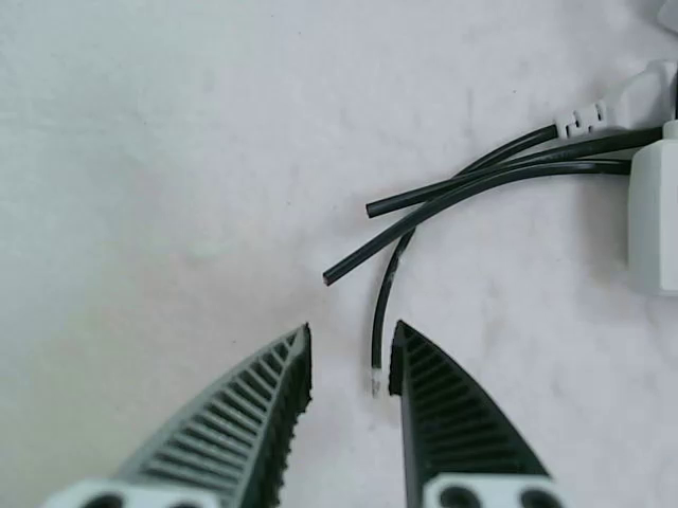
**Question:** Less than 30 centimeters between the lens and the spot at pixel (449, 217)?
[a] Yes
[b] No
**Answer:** [a] Yes

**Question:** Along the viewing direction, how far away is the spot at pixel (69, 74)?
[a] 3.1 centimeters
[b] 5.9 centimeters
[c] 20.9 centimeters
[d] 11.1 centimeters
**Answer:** [c] 20.9 centimeters

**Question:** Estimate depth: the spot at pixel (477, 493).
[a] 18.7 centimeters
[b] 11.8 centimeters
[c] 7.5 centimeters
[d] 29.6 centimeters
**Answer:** [c] 7.5 centimeters

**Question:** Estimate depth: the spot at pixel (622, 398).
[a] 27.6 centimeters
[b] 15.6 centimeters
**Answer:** [b] 15.6 centimeters

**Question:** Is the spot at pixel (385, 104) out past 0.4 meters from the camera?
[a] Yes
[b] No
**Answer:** [b] No

